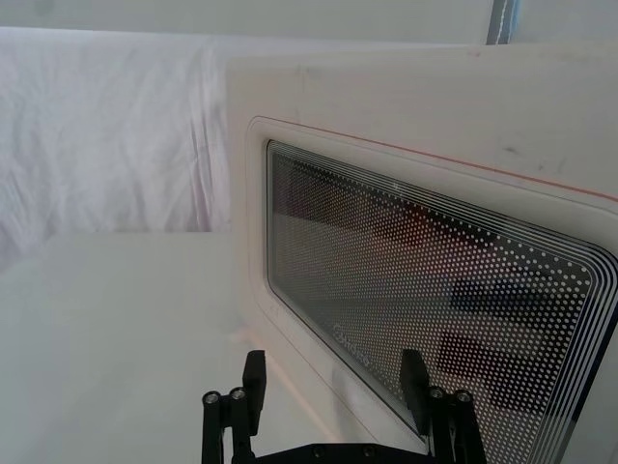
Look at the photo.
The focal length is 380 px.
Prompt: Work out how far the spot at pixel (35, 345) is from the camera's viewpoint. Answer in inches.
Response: 14.6 in.

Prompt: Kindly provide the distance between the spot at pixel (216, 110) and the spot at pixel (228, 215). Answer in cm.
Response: 18.2 cm.

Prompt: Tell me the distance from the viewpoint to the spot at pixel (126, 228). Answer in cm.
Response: 69.0 cm.

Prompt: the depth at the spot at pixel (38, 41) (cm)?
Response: 57.9 cm.

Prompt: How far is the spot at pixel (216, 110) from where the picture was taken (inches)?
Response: 24.9 in.

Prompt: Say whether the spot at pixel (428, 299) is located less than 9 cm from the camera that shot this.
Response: No.

